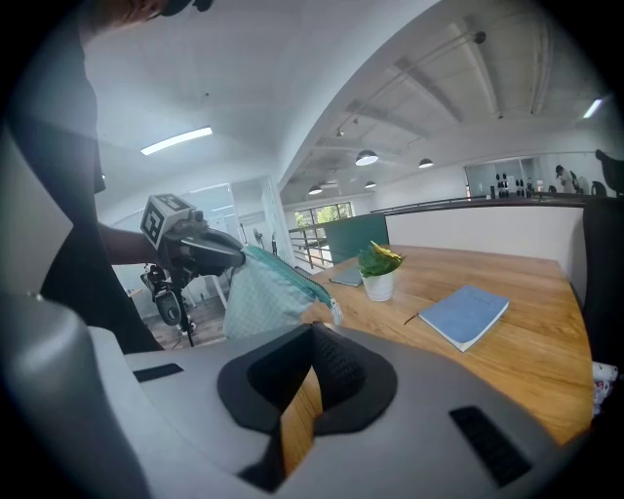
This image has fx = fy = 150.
Input: Depth to the spot at pixel column 323, row 215, please.
A. 5.26m
B. 9.99m
Output: A
Input: Depth to the spot at pixel column 272, row 219, please.
A. 0.61m
B. 3.69m
C. 1.11m
D. 2.02m
Output: B
Input: Depth to the spot at pixel column 225, row 150, please.
A. 2.54m
B. 0.65m
C. 1.02m
D. 1.61m
Output: A
Input: Depth to the spot at pixel column 263, row 131, please.
A. 0.83m
B. 1.51m
C. 2.75m
Output: C
Input: Depth to the spot at pixel column 405, row 132, please.
A. 6.35m
B. 3.10m
Output: B
Input: Depth to the spot at pixel column 259, row 211, please.
A. 3.88m
B. 13.28m
C. 5.85m
D. 8.81m
Output: A
